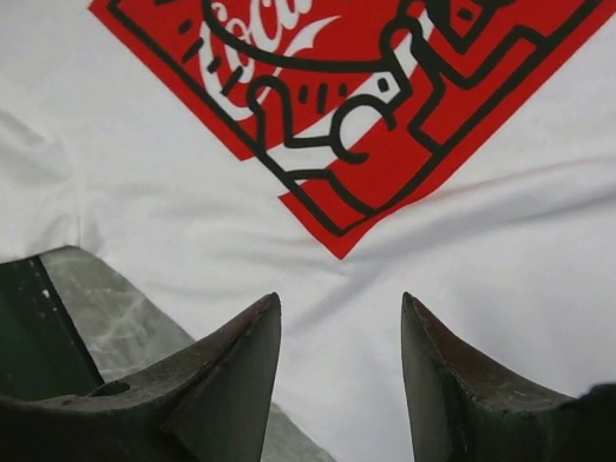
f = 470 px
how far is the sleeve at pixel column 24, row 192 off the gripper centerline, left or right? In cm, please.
23.8 to the left
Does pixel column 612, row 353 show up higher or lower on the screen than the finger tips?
lower
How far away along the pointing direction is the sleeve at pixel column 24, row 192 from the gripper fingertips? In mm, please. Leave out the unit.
164
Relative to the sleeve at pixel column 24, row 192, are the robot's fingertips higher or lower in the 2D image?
lower
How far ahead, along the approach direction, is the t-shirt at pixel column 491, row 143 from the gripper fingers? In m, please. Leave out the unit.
0.145
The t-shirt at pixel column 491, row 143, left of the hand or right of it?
right
